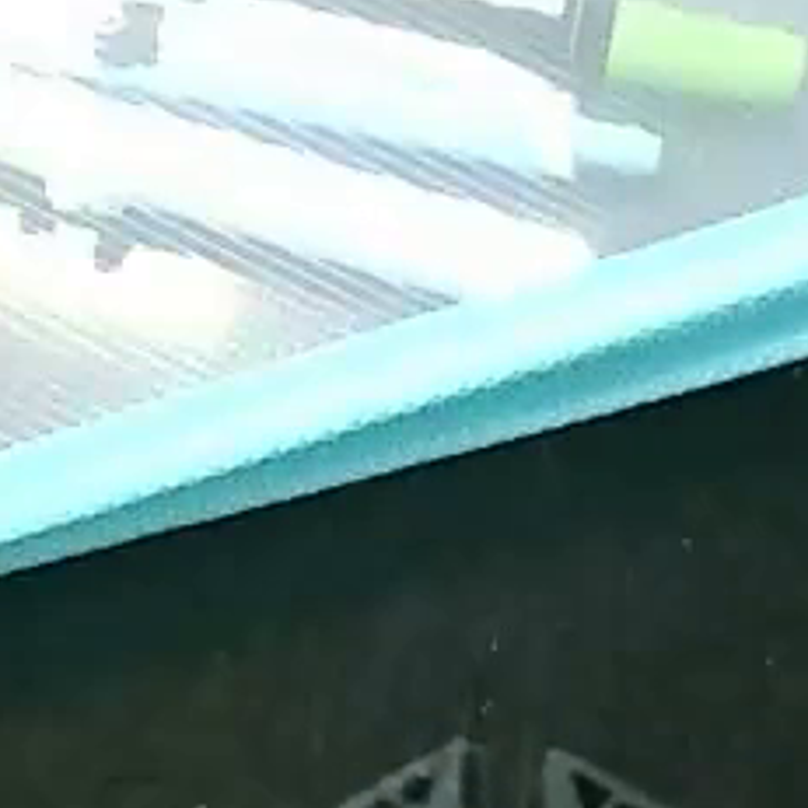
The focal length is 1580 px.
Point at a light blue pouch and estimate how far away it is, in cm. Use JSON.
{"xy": [15, 208], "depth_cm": 21.3}
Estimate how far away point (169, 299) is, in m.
0.21
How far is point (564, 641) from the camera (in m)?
0.20
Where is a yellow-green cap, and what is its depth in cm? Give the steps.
Position in the image: (669, 50)
Opposite edges: (613, 39), (803, 67)
Size in pixels = √((803 − 613)² + (67 − 39)²) = 192 px
Physical size ≈ 2.6 cm
Distance = focal length × physical size / size in pixels = 1580 × 2.6 / 192 = 21.4 cm
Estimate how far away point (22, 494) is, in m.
0.18
